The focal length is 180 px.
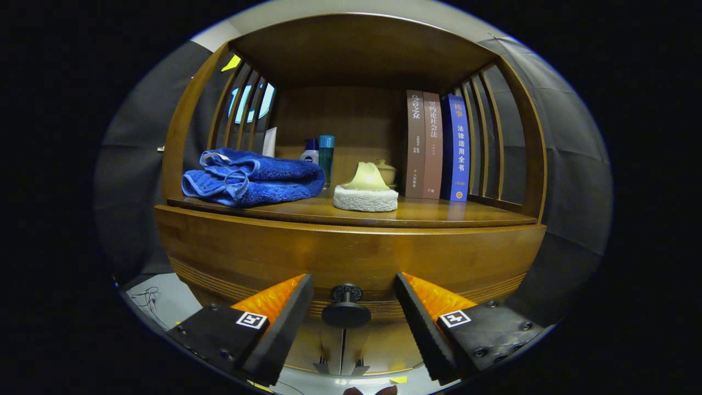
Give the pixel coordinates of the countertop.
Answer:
(439,215)

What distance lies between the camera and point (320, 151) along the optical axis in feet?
1.339

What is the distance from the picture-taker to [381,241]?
5.32 inches

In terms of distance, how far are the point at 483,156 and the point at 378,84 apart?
38.6 centimetres

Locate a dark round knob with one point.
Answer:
[346,307]

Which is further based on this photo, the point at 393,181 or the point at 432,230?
the point at 393,181

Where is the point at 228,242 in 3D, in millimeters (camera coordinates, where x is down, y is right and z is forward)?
(40, -118, 133)

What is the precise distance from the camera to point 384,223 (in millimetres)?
154

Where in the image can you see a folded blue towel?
(252, 178)

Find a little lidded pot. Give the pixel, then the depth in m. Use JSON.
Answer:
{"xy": [385, 171], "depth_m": 0.399}

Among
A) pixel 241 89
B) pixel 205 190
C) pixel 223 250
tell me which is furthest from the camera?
pixel 241 89

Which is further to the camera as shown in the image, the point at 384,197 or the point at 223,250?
the point at 384,197

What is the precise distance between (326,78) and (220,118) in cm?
33.4

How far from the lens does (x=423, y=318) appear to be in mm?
73

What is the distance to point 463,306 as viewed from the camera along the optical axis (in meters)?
0.075

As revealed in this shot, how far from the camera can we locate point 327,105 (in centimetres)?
46.0

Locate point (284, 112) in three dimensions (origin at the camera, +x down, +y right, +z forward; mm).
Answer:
(-331, -221, 463)

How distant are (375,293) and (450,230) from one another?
0.094 m

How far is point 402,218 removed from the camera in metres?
0.162

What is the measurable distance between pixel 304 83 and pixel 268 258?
57.1 centimetres

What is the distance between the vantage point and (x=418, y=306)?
87mm
